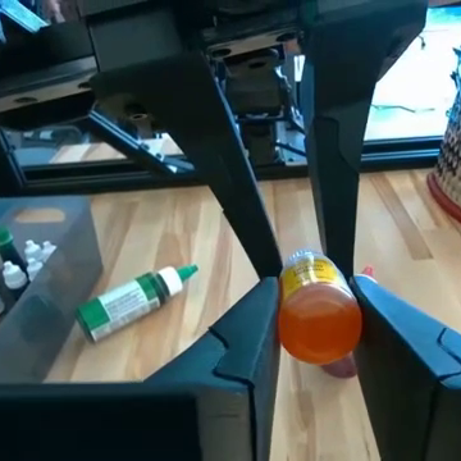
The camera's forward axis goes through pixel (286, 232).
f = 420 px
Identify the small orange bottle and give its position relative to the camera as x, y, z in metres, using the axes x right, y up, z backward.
(0.008, -0.019, -0.090)

